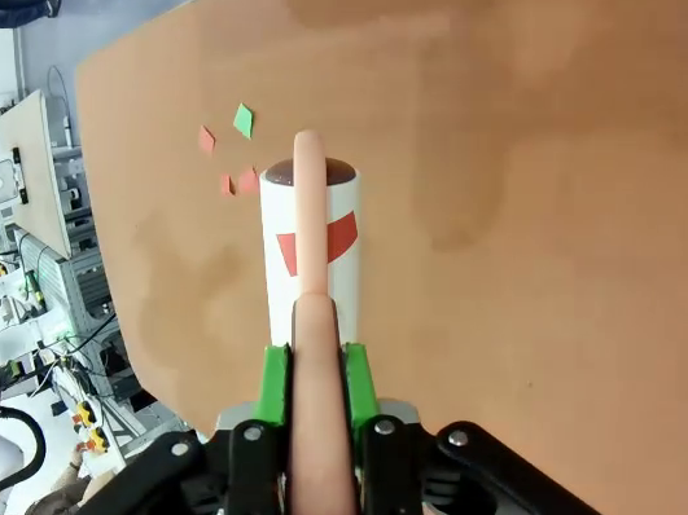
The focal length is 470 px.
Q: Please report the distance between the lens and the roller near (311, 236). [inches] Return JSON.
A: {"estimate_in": 7}
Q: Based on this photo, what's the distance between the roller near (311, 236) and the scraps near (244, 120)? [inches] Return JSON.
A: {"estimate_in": 10}
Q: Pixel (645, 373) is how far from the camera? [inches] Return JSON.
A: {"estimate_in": 9}
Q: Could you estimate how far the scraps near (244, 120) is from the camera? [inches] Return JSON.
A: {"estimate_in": 15}
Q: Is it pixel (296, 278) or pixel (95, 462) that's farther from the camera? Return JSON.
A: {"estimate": "pixel (95, 462)"}
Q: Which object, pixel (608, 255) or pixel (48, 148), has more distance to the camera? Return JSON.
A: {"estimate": "pixel (48, 148)"}
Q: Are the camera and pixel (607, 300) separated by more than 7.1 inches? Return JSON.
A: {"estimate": true}
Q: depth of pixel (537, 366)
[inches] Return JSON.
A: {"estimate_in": 11}
